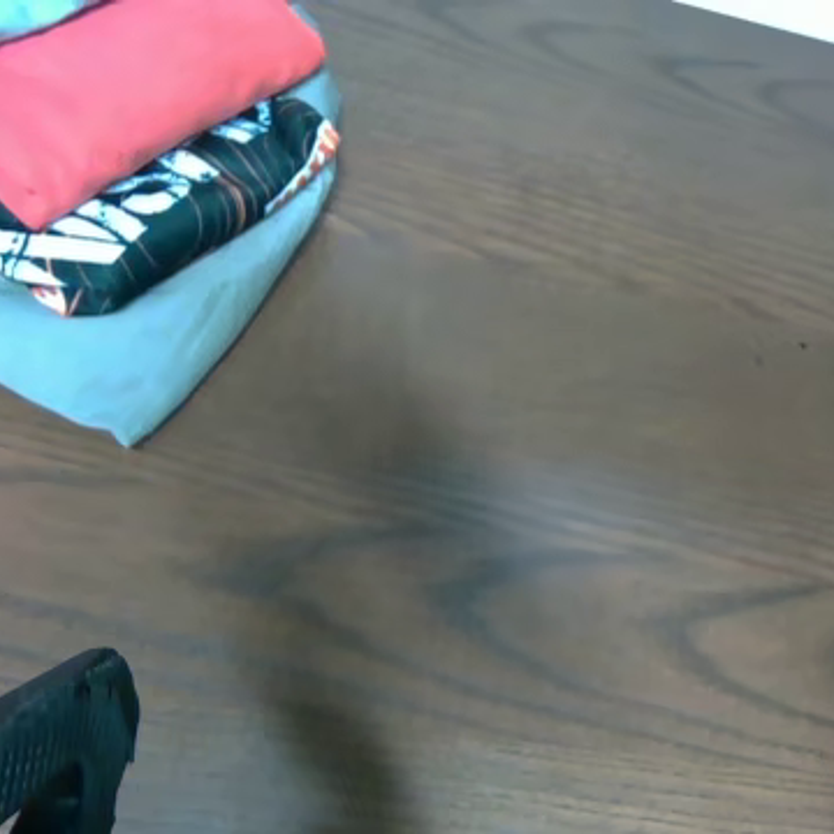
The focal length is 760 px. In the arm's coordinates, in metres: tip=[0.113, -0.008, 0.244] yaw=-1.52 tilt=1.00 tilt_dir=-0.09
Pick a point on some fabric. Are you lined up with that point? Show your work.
Fabric: pixel (72, 103)
Going straight down, the gripper lands at: (352, 804)
Error right in the image ≈ -0.158 m
Error up in the image ≈ 0.271 m
Image right, in the arm's axes = (cos(yaw), sin(yaw)) = (cos(-1.52), sin(-1.52)) = (0.051, -0.999)
Image up, in the arm's axes = (-sin(yaw), cos(yaw)) = (0.999, 0.051)
Move = error right × image right + error up × image up = -0.158 × (0.051, -0.999) + 0.271 × (0.999, 0.051) = (0.263, 0.172) m
New position = tip + move = (0.113, -0.008) + (0.263, 0.172) = (0.376, 0.164) m
Length of the move = √(0.263² + 0.172²) = 0.314 m
Lined up (within 0.02 m)? 0.314 ≥ 0.02, so no
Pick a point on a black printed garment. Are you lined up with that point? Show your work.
Black printed garment: pixel (221, 181)
Going straight down, the gripper lands at: (352, 804)
Error right in the image ≈ -0.097 m
Error up in the image ≈ 0.277 m
Image right, in the arm's axes = (cos(yaw), sin(yaw)) = (cos(-1.52), sin(-1.52)) = (0.051, -0.999)
Image up, in the arm's axes = (-sin(yaw), cos(yaw)) = (0.999, 0.051)
Move = error right × image right + error up × image up = -0.097 × (0.051, -0.999) + 0.277 × (0.999, 0.051) = (0.272, 0.111) m
New position = tip + move = (0.113, -0.008) + (0.272, 0.111) = (0.385, 0.103) m
Length of the move = √(0.272² + 0.111²) = 0.294 m
Lined up (within 0.02 m)? 0.294 ≥ 0.02, so no
